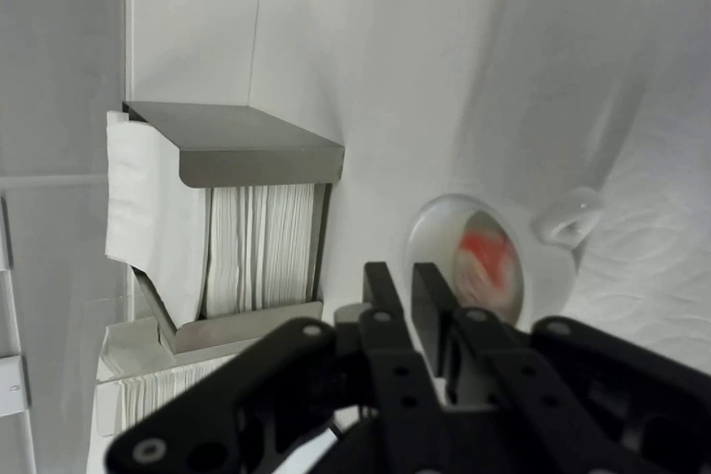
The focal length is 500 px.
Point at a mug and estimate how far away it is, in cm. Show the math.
Pixel: (499, 247)
Edges: (424, 207), (576, 267)
Size in the image = sqrt((576 - 424)**2 + (267 - 207)**2) = 163 px
Physical size ~ 5.9 cm
Distance from the camera = focal length * physical size / size in the image = 500 * 5.9 / 163 = 18.1 cm
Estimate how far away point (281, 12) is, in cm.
39.0
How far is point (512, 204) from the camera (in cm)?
21.9
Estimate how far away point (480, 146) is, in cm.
23.2
